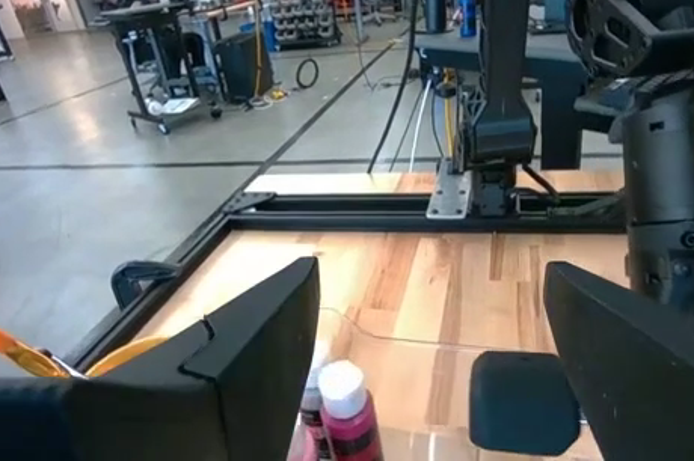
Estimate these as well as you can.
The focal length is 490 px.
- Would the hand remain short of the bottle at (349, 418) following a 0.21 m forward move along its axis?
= No
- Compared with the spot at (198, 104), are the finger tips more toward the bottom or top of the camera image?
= Bottom
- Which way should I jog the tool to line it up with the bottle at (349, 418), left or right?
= left
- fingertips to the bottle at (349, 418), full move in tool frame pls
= Left: 0.033 m, down: 0.155 m, forward: 0.116 m
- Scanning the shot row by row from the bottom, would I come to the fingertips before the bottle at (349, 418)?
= No
